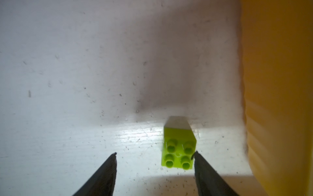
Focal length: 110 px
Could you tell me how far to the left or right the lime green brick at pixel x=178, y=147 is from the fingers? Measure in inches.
right by 0.9
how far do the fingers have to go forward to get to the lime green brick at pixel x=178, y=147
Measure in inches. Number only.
0.5
